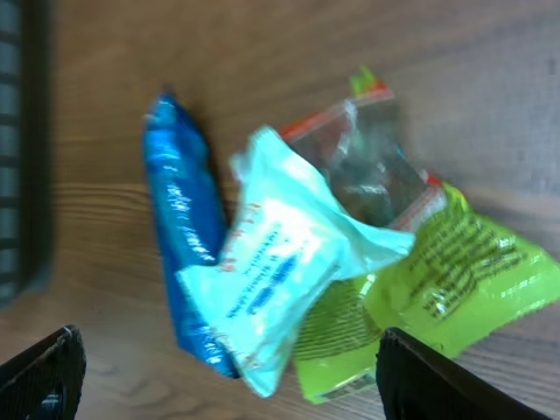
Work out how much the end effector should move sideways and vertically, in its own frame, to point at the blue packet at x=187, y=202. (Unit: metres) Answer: left 0.028 m / down 0.029 m
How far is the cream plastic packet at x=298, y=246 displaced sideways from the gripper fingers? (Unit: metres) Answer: right 0.030 m
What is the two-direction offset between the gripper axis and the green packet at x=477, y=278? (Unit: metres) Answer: right 0.116 m / down 0.032 m
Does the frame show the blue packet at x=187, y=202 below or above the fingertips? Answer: above
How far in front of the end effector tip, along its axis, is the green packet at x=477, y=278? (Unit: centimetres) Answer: 7.5 cm
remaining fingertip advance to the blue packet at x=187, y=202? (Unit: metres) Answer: 0.156 m
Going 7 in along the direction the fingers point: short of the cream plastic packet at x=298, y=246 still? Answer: no
